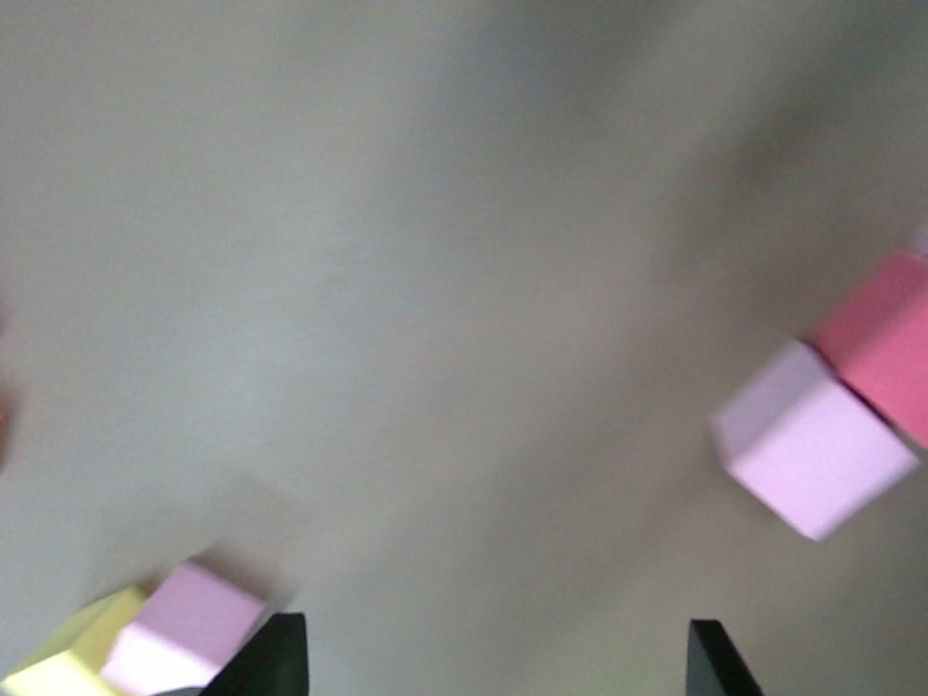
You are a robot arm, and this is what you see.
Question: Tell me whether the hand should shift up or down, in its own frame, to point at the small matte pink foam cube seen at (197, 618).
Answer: down

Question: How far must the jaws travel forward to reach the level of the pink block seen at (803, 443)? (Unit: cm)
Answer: 14.0 cm

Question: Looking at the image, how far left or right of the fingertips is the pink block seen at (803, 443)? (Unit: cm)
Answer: 13.3 cm right

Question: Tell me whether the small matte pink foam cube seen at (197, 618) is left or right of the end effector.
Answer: left

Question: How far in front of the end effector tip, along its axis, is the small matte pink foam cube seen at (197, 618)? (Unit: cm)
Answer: 24.3 cm

